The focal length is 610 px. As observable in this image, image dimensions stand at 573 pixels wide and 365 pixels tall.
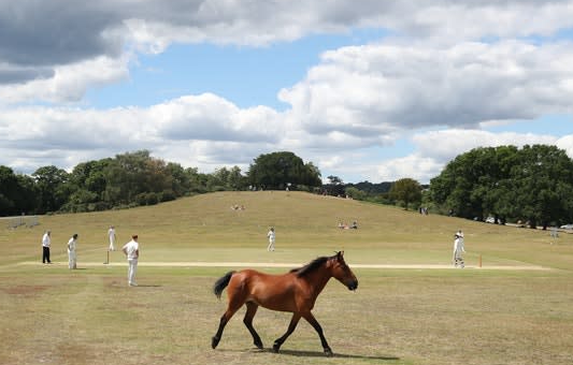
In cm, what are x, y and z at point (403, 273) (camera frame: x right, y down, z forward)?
(670, 519, 3519)

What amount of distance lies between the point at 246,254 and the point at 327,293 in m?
25.6

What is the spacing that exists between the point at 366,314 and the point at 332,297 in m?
4.19

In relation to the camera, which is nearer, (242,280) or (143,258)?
(242,280)

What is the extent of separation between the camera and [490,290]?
2681 cm

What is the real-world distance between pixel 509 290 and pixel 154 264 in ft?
74.2

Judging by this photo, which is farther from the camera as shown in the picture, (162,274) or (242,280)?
(162,274)

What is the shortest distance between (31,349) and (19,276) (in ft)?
64.0

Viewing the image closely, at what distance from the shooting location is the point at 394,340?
15.1m

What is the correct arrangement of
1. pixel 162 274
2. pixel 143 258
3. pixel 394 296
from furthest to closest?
pixel 143 258 > pixel 162 274 > pixel 394 296

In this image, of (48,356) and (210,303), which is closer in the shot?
(48,356)

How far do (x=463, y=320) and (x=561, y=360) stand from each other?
509 cm

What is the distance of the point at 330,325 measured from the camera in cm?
1713

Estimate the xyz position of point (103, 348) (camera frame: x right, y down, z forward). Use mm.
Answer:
(-4057, 3686, 13562)

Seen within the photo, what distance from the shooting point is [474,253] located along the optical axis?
5648 cm

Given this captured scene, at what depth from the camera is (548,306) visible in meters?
21.7

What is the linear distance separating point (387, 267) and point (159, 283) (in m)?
16.4

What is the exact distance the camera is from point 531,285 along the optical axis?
2936cm

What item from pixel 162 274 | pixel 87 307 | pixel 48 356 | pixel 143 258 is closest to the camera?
pixel 48 356

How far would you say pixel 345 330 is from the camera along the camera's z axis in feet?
54.0

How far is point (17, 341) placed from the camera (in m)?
14.0

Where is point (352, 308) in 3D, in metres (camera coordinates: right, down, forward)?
(2.18, 4.21, 20.51)

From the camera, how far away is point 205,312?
19.0 meters
